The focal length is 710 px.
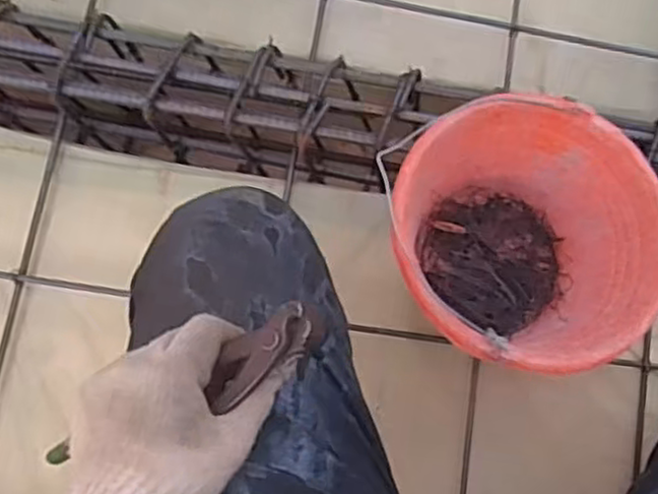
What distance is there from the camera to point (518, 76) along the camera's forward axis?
0.774 metres

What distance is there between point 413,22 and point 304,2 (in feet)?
0.390

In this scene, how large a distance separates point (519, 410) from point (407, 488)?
140 mm

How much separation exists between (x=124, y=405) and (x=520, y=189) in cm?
45.6

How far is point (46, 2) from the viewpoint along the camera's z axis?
0.844m

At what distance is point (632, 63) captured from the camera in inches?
30.19

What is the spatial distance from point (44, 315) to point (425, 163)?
423 millimetres

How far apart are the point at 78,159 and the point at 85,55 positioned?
10.2 cm

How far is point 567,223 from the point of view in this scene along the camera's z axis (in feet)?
2.287

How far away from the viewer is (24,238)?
2.549 feet

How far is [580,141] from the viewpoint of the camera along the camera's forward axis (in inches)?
24.12

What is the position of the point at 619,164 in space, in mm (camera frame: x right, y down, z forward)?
(258, -74, 604)

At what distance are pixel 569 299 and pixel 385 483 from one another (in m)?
0.297

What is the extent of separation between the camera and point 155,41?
0.815m

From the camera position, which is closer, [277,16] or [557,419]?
[557,419]

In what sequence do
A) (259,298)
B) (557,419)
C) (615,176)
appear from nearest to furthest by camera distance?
(259,298) < (615,176) < (557,419)

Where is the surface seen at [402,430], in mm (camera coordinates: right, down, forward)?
(77, 188, 715)

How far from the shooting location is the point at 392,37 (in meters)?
0.803

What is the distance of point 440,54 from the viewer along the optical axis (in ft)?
2.614

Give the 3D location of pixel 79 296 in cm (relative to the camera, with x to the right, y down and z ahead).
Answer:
(-24.5, 5.3, 77.2)

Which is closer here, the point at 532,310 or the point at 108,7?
the point at 532,310

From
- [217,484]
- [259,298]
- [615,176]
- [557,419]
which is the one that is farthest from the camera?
[557,419]

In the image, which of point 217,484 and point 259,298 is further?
point 259,298
